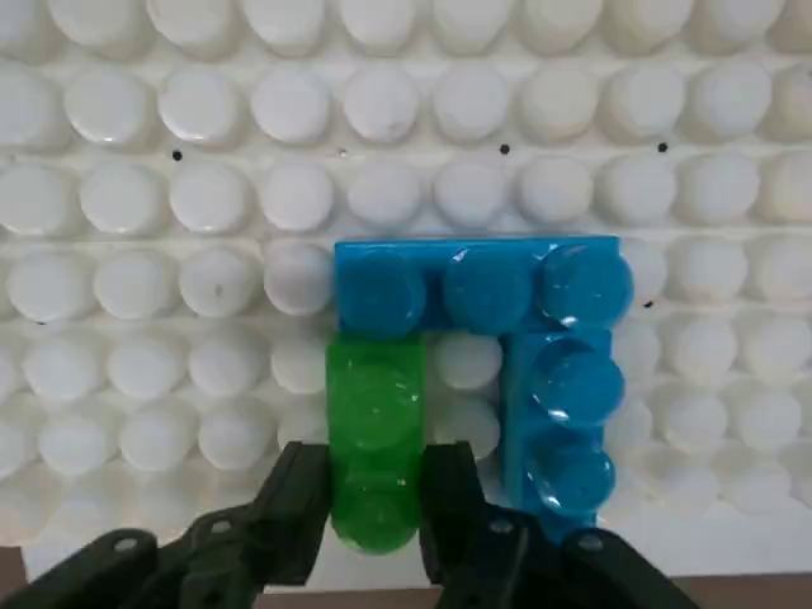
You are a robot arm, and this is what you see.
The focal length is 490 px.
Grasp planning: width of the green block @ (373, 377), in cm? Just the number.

2.5

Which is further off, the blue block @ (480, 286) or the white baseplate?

white baseplate

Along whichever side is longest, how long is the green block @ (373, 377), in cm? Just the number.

5.7

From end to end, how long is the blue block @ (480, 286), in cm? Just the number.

8.9

